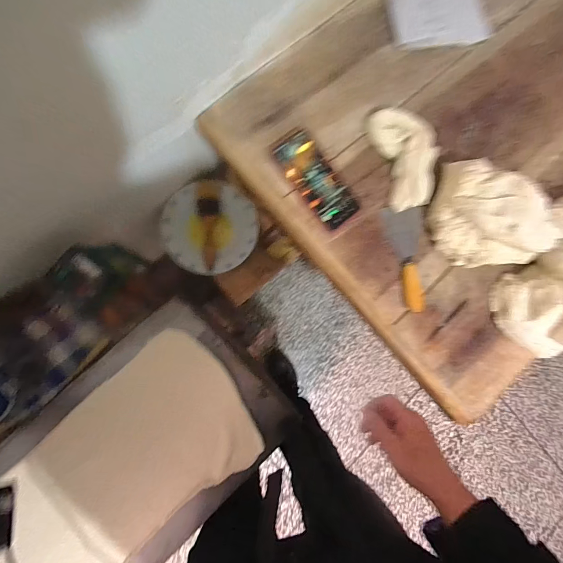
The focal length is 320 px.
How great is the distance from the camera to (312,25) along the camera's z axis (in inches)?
19.43

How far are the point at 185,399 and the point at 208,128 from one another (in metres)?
0.465

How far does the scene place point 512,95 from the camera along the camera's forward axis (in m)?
0.583

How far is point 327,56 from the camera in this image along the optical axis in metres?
0.537

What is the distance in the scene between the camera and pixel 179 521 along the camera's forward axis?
57.3 cm

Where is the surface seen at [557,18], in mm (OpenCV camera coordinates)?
(549, -522, 619)

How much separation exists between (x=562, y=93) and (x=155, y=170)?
76.6cm

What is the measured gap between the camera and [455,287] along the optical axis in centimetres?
56.6

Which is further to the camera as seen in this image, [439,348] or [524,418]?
[524,418]

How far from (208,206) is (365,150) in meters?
0.359

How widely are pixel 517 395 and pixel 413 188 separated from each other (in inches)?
54.97

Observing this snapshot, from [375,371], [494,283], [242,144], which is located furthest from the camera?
[375,371]

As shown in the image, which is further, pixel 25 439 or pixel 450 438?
pixel 450 438

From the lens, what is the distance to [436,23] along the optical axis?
581 mm

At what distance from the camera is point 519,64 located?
0.588 metres

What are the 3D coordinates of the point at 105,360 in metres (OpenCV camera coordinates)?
(-0.298, 0.134, 0.551)

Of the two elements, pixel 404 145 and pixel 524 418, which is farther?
pixel 524 418

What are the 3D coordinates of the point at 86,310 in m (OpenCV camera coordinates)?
(-0.305, 0.046, 0.509)

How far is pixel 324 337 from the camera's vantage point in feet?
4.193

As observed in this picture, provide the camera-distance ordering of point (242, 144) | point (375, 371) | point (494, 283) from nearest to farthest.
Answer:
1. point (242, 144)
2. point (494, 283)
3. point (375, 371)

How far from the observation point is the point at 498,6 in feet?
2.016

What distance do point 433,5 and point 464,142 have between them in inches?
10.24

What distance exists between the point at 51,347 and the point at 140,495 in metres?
0.297
